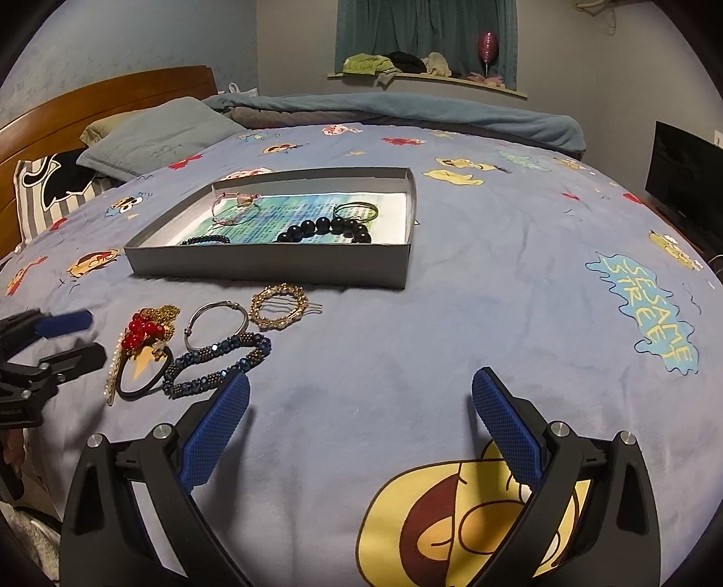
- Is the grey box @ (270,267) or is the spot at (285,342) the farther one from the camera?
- the grey box @ (270,267)
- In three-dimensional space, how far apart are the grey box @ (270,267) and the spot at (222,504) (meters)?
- ~0.158 m
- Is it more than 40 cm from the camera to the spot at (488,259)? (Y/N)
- N
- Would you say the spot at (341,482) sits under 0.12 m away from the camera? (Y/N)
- Y
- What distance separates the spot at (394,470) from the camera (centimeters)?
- ~9.6 cm
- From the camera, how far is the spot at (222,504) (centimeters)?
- ~8.6 cm
